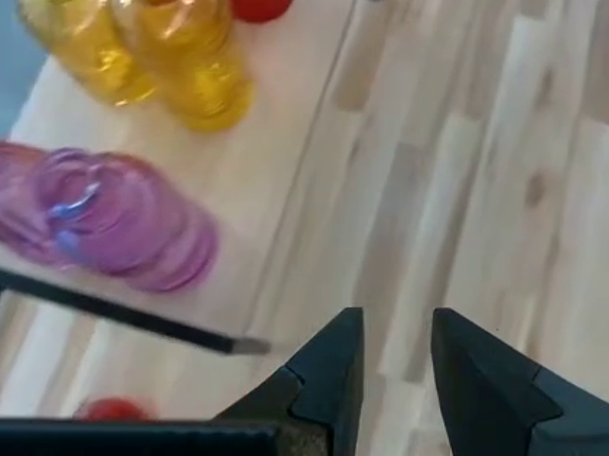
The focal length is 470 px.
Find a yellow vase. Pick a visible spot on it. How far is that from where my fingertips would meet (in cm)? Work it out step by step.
Where the fingertips would meet: pixel (404, 329), depth ≈ 11.0 cm
Yellow vase: pixel (173, 18), depth ≈ 23.3 cm
Forward = object depth - fingertip depth = 23.3 - 11.0 = 12.3 cm
Right of the fingertips ≈ -10.4 cm
Down from the fingertips ≈ -13.5 cm
Straight-line distance = √(forward² + right² + down²) = √(12.3² + (-10.4)² + (-13.5)²) = 21.0 cm
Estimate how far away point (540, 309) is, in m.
0.461
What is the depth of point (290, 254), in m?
0.460
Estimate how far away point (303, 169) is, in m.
0.478
